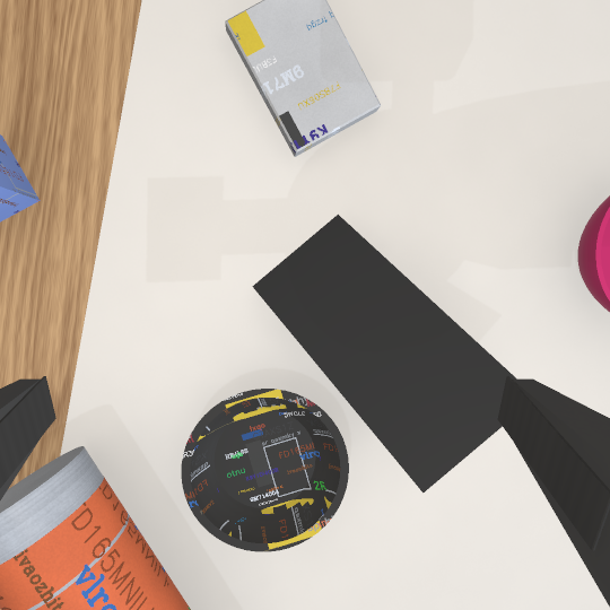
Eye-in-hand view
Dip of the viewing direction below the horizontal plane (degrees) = 82
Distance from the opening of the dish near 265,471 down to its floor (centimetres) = 1.2
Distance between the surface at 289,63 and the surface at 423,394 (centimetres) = 14.3
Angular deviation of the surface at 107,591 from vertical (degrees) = 46
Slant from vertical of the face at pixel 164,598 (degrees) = 10
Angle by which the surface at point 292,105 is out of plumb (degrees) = 90
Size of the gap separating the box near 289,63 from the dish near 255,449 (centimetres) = 10.0
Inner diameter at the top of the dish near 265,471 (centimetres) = 6.4
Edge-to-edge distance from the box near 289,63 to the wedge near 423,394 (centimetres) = 3.1
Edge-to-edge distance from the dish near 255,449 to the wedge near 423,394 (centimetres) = 1.0
